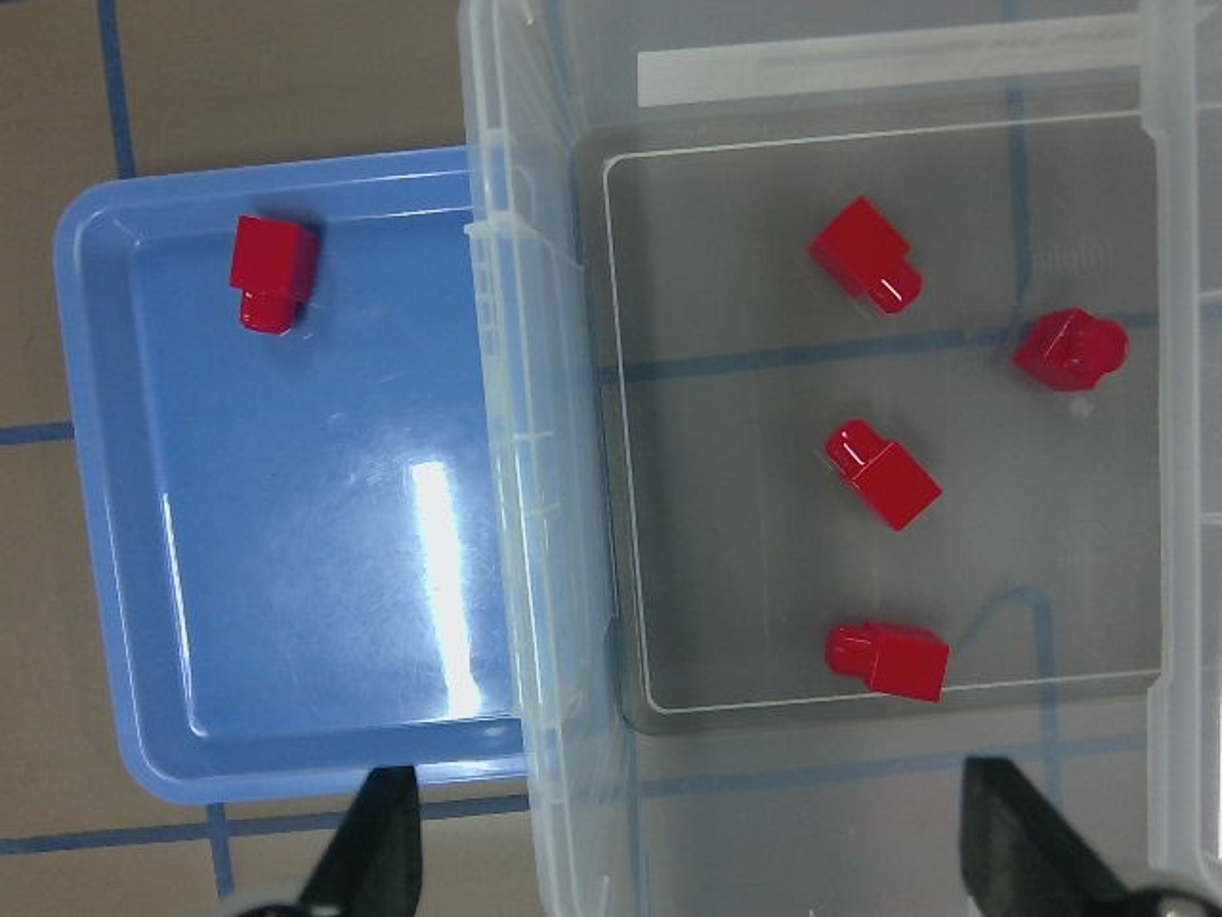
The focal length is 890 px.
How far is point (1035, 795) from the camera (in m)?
0.129
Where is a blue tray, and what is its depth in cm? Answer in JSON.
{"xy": [291, 511], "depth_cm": 49.6}
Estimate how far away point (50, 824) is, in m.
0.514
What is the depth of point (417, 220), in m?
0.482
